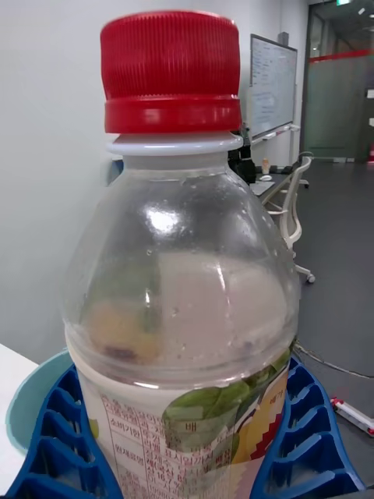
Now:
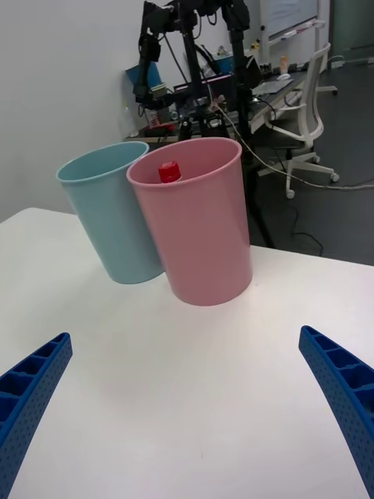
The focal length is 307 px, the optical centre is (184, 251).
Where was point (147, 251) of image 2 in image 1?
out of view
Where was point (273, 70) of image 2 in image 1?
[255, 168]
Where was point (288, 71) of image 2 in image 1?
[269, 172]
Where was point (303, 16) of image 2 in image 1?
[281, 121]
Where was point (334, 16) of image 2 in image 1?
[305, 120]
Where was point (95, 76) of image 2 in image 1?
[82, 164]
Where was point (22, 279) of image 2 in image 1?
out of view
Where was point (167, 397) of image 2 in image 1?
out of view
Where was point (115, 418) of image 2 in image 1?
out of view
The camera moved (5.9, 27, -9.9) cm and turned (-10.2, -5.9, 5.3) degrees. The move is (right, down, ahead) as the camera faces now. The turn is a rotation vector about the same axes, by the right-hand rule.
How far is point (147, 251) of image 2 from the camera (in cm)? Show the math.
In image 1: out of view, so can't triangulate
Depth ≈ 55.5 cm
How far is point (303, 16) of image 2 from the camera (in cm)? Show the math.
In image 1: (281, 121)
Lens distortion: too large to triangulate
Depth ≈ 347.9 cm
